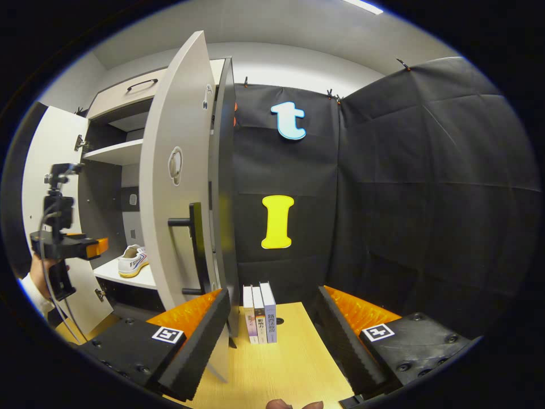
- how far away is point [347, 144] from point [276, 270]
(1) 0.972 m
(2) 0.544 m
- 1
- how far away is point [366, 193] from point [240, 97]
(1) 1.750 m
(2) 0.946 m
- 2
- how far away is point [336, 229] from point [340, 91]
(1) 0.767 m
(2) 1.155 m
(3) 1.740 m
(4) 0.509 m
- 2
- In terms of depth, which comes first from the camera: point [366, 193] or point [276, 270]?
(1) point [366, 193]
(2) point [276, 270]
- 1
